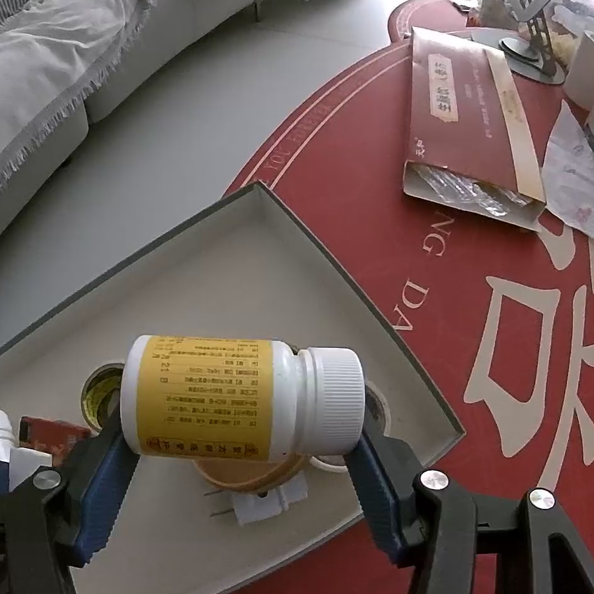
the red table at (519, 377)/the yellow-labelled pill bottle at (238, 396) farther from lens ... the red table
the yellow-labelled pill bottle at (238, 396) grip opening ... 3.2 centimetres
